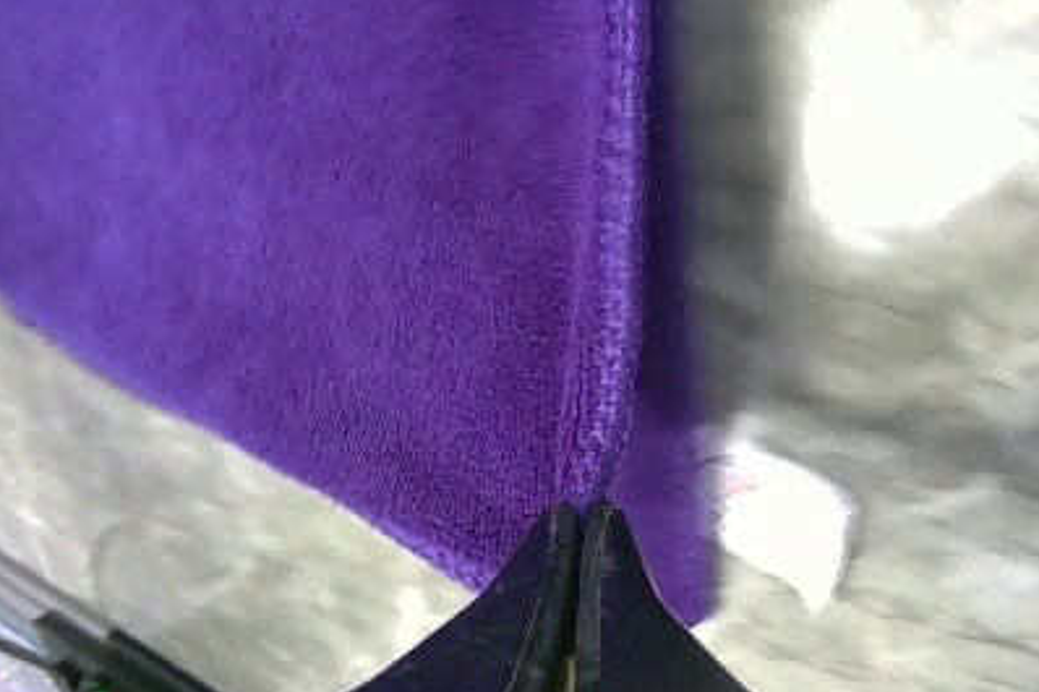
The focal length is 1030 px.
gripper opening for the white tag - 1 inch
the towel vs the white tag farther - The towel
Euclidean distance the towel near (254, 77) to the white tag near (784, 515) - 5 inches
